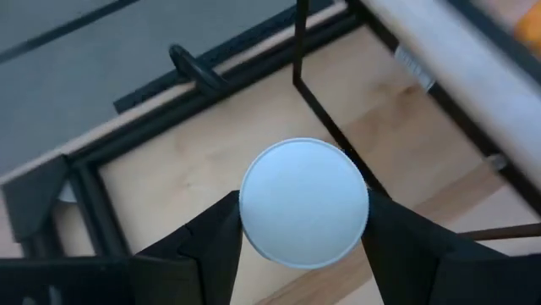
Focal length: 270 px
- Tell me if the white cap would slide into a 0.024m opening without touching the sides.
- No
- distance from camera to the white cap? Round it.
- 0.10m
